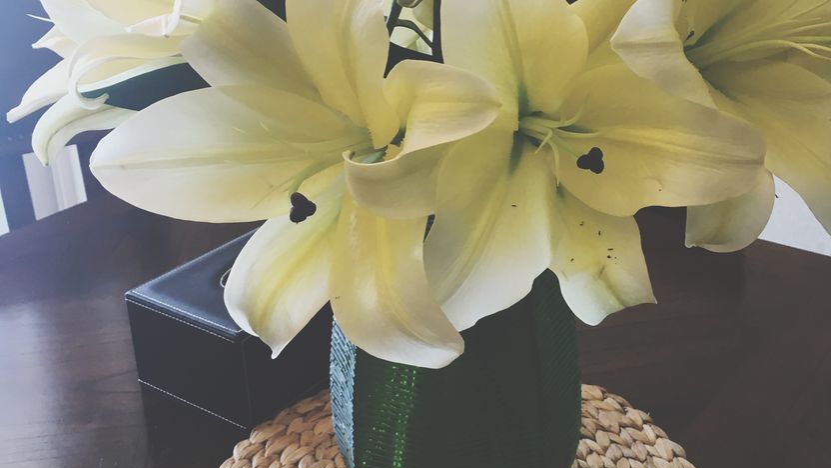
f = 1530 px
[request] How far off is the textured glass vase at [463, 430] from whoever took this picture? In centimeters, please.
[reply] About 78.9 centimeters
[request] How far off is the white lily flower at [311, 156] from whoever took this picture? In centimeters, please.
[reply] About 68.5 centimeters
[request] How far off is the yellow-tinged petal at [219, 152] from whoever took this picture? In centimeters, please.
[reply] About 66.8 centimeters
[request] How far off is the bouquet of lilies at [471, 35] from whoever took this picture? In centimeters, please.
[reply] About 64.4 centimeters
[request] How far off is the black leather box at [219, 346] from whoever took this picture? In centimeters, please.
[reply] About 97.9 centimeters
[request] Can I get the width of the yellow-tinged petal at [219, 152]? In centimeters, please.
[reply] About 5.8 centimeters
